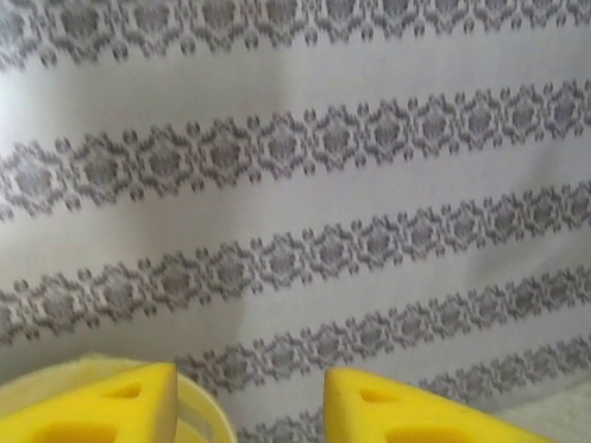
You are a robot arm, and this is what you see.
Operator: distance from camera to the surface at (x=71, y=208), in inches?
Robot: ~19.6 in
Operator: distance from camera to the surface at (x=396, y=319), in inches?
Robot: ~28.4 in
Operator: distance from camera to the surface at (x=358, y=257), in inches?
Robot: ~25.8 in
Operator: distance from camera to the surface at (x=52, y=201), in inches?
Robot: ~19.2 in
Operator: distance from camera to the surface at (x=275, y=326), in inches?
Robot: ~25.7 in
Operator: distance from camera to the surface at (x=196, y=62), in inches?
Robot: ~19.1 in
